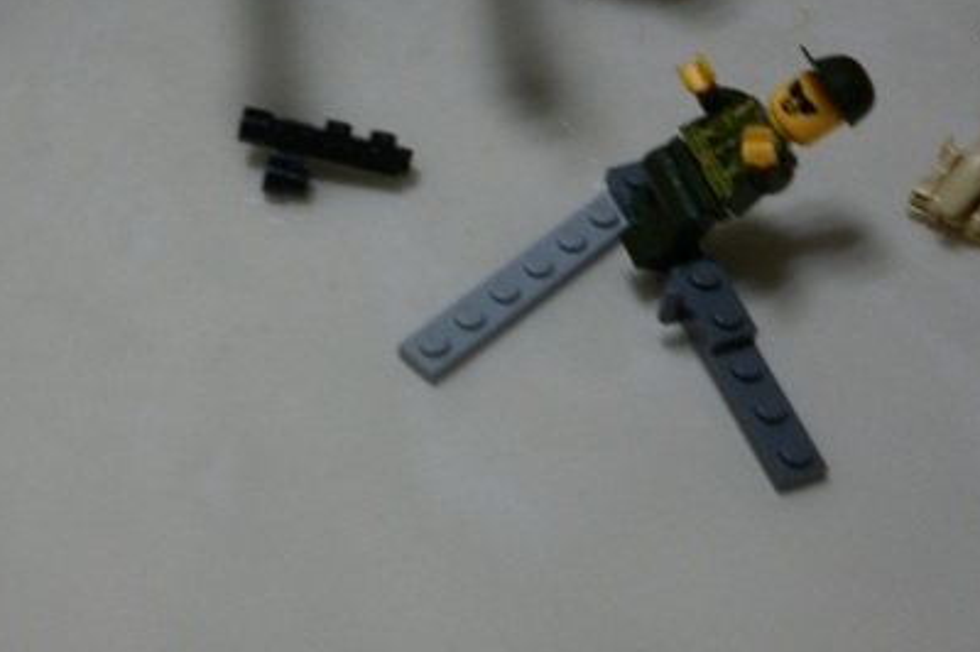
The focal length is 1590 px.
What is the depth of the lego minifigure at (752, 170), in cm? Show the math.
Edges: (620, 239), (859, 62)
Real size: about 4.8 cm
Size in the image = sqrt((859 - 620)^2 + (239 - 62)^2) = 297 px
Distance = focal length * real size / size in the image = 1590 * 4.8 / 297 = 25.7 cm
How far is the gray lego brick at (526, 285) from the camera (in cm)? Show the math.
Edges: (410, 369), (619, 207)
Real size: about 4.4 cm
Size in the image = sqrt((619 - 410)^2 + (369 - 207)^2) = 264 px
Distance = focal length * real size / size in the image = 1590 * 4.4 / 264 = 26.5 cm
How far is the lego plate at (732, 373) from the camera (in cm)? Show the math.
Edges: (673, 269), (819, 483)
Real size: about 4.1 cm
Size in the image = sqrt((819 - 673)^2 + (483 - 269)^2) = 259 px
Distance = focal length * real size / size in the image = 1590 * 4.1 / 259 = 25.2 cm
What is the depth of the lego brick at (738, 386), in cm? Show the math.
Edges: (673, 268), (818, 482)
Real size: about 4.1 cm
Size in the image = sqrt((818 - 673)^2 + (482 - 268)^2) = 258 px
Distance = focal length * real size / size in the image = 1590 * 4.1 / 258 = 25.3 cm
